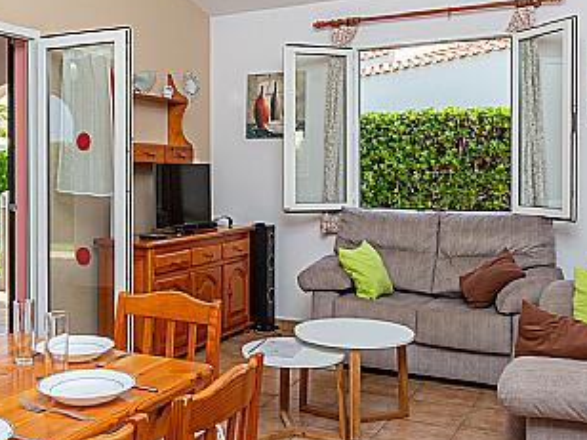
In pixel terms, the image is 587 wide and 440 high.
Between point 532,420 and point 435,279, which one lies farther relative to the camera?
point 435,279

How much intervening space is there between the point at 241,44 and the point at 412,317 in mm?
2921

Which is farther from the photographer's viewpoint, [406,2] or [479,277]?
[406,2]

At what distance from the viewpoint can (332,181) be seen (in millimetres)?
6191

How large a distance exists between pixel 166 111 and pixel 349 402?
313 centimetres

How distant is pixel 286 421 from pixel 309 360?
0.46 metres

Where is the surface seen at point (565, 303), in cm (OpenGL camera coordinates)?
(143, -44, -426)

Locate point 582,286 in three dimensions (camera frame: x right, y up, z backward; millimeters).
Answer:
(1475, -342, -4133)

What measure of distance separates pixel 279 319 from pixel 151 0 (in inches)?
109

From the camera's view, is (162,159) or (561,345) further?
(162,159)

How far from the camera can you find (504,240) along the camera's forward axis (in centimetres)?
538

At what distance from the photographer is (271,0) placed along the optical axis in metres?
6.33

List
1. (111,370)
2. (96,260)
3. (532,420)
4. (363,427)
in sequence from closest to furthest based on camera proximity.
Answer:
(111,370) < (532,420) < (363,427) < (96,260)

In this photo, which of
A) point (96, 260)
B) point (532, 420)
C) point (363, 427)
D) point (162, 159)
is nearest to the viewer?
point (532, 420)

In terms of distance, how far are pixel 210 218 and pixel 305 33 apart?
171 centimetres

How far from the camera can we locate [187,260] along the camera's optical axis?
5.40 metres

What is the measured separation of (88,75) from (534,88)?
2953 mm

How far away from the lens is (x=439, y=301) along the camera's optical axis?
16.9ft

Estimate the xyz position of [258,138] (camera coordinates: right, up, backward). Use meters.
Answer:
(-0.31, 0.69, -6.56)

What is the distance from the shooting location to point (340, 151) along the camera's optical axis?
6.17m

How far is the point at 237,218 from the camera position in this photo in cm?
674

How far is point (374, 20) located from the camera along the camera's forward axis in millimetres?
6084

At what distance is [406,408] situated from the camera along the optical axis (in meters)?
4.28
